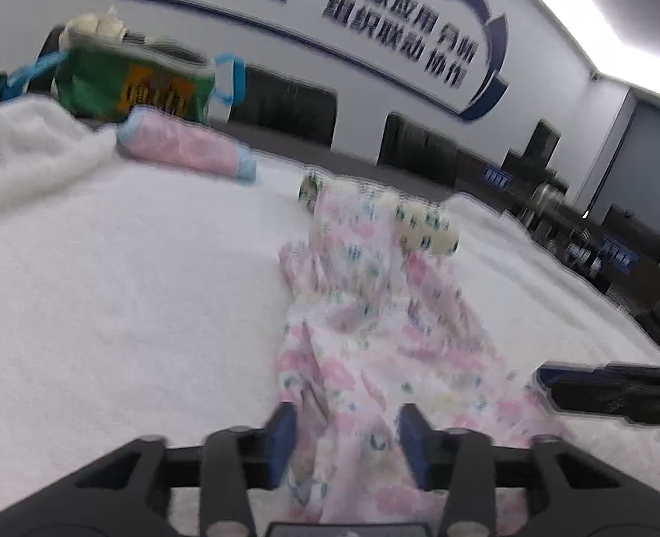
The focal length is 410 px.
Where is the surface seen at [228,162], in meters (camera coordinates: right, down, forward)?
(-0.132, -0.140, 0.514)

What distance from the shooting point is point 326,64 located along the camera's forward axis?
2626 mm

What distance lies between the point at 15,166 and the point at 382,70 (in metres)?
2.971

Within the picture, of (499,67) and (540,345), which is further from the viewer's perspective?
(499,67)

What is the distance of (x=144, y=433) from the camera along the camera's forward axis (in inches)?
5.88

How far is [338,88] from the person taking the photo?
108.56 inches

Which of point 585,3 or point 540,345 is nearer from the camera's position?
point 540,345

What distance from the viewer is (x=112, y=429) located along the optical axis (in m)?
0.144

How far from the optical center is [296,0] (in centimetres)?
228.5

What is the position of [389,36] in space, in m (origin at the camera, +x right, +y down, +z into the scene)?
(0.408, -1.728, 2.673)

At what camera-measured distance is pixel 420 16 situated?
2.668m

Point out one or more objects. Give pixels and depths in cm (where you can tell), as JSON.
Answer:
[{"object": "rolled pink garment", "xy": [184, 149], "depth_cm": 48.5}, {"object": "green bag", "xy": [140, 82], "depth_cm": 57.9}, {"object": "pink floral garment", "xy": [377, 335]}, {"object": "white towel-covered table", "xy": [74, 303], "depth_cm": 20.2}]

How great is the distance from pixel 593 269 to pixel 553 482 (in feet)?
4.093

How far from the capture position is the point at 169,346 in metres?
0.204

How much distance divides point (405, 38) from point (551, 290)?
2764mm

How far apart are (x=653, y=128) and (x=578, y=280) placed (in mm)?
4189

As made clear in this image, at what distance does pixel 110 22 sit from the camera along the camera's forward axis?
4.401ft

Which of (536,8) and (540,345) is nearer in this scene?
(540,345)
